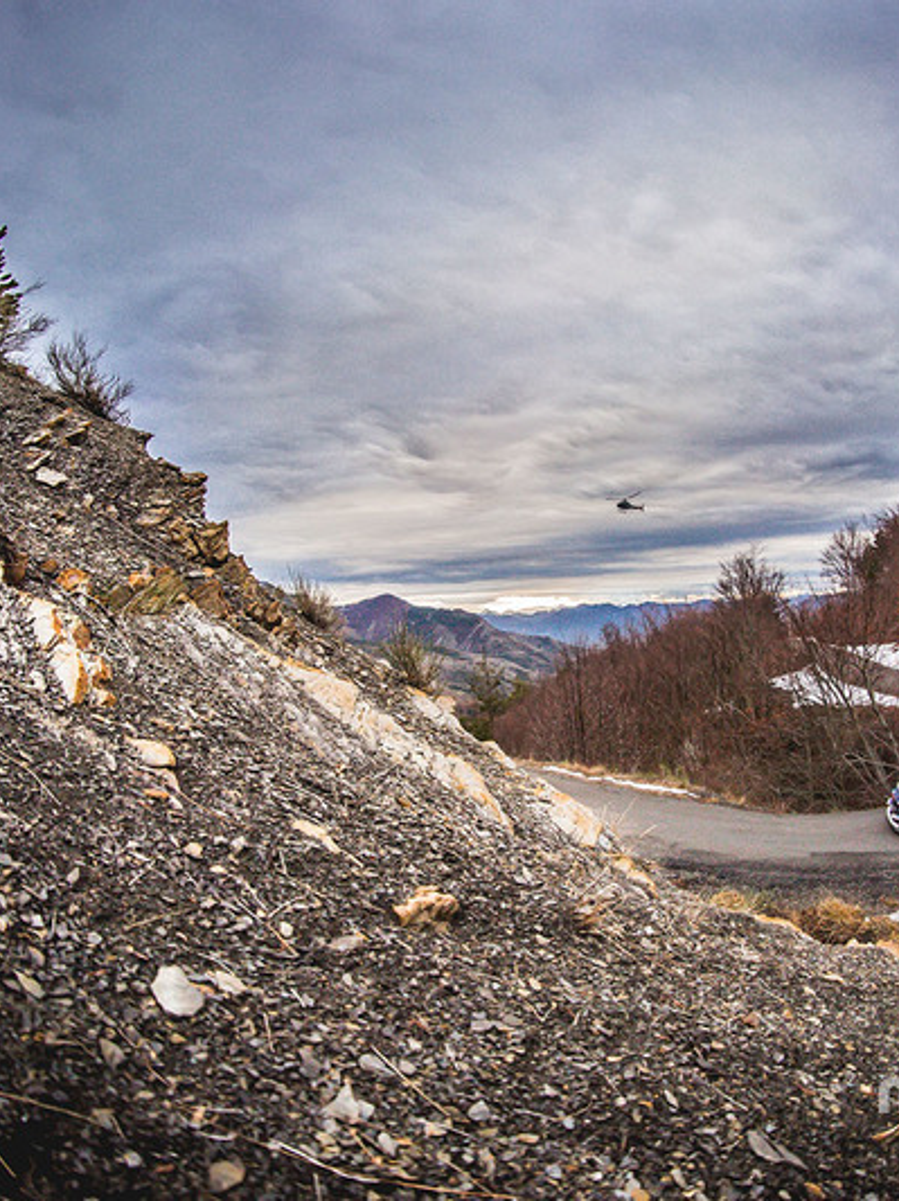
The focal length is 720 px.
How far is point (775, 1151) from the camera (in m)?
2.81
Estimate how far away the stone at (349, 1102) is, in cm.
245.2
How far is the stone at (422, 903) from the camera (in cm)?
384.0
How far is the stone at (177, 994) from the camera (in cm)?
263.9
